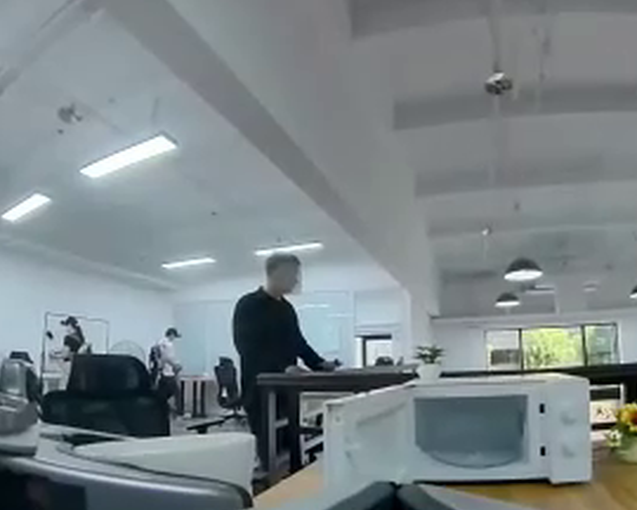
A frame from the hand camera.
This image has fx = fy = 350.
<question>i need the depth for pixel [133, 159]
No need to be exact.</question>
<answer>Around 320 centimetres</answer>
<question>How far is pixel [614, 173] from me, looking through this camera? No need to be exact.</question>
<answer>Around 394 centimetres</answer>
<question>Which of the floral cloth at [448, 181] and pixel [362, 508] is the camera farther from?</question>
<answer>Floral cloth not found</answer>
